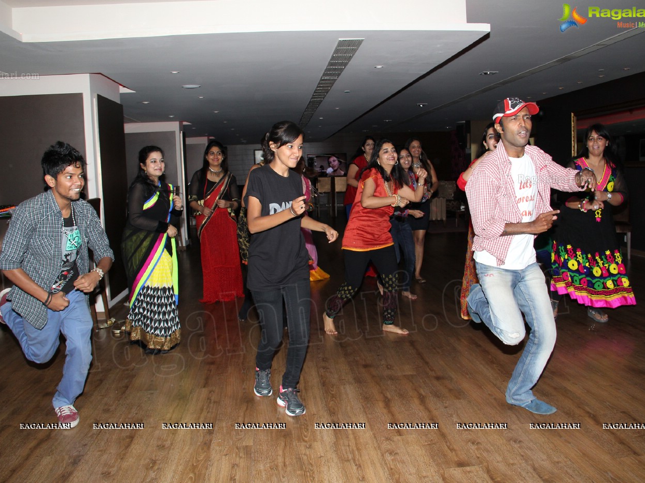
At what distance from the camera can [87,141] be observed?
5064mm

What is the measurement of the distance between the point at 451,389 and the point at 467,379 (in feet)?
0.65

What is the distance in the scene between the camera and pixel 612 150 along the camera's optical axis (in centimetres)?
436

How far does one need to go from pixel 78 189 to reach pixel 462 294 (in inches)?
120

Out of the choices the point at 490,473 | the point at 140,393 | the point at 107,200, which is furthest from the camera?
the point at 107,200

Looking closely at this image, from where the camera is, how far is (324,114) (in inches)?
390

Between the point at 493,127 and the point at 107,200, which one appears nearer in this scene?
the point at 493,127

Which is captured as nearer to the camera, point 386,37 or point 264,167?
point 264,167

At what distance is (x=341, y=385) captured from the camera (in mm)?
3401

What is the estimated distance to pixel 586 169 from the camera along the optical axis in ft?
8.99

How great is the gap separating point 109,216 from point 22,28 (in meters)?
1.89

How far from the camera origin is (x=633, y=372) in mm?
3401

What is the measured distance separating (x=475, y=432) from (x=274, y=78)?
15.1 ft

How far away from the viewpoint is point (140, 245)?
386 cm

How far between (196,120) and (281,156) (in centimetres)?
805

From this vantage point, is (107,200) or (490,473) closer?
(490,473)

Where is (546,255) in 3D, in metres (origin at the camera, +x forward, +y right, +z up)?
(4.86, 2.05, -0.13)

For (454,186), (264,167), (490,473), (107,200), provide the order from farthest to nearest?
(454,186)
(107,200)
(264,167)
(490,473)

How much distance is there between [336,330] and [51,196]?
2544 millimetres

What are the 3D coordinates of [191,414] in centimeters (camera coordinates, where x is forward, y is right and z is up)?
(303, -75, -99)

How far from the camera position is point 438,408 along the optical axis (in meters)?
3.01

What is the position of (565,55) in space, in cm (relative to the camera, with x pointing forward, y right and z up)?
(607, 278, 213)

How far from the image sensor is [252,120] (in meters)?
10.8
